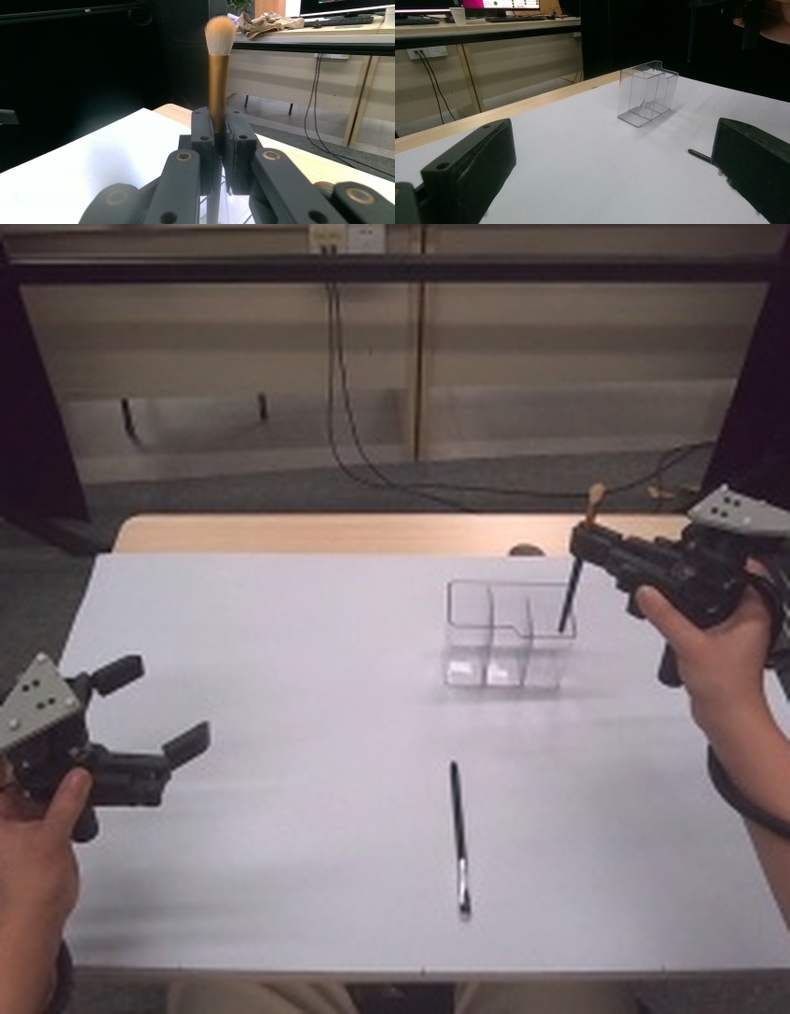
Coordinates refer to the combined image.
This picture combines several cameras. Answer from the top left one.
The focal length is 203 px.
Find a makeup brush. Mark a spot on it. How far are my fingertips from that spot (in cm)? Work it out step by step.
Where the fingertips would meet: at (213, 123), depth ≈ 11.2 cm
Makeup brush: at (219, 70), depth ≈ 8.8 cm
Forward = object depth - fingertip depth = 8.8 - 11.2 = -2.4 cm
Right of the fingertips ≈ 0.1 cm
Down from the fingertips ≈ -2.4 cm
Straight-line distance = √(forward² + right² + down²) = √((-2.4)² + 0.1² + (-2.4)²) = 3.4 cm
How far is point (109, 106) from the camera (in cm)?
133.6
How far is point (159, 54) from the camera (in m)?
1.59
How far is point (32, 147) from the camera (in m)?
1.03
